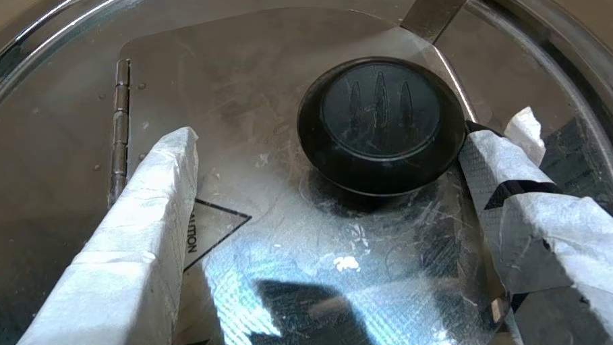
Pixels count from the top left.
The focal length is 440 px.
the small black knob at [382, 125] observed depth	11.0 cm
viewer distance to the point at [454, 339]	10.0 cm
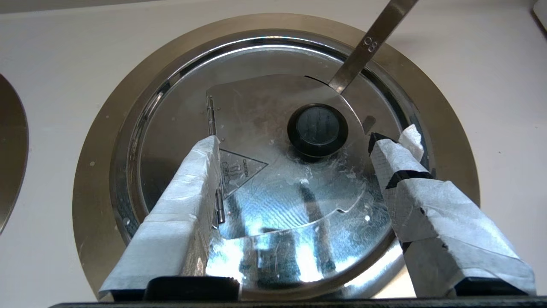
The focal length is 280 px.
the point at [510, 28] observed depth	25.3 cm
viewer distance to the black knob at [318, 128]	19.4 cm
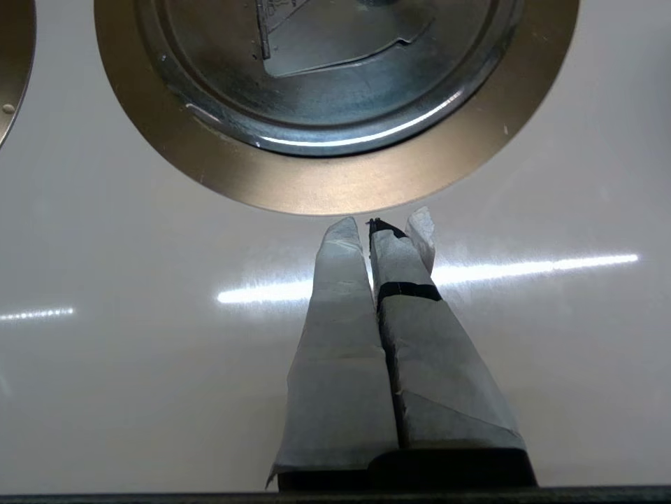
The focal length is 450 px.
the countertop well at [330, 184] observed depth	26.2 cm
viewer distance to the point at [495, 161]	25.6 cm
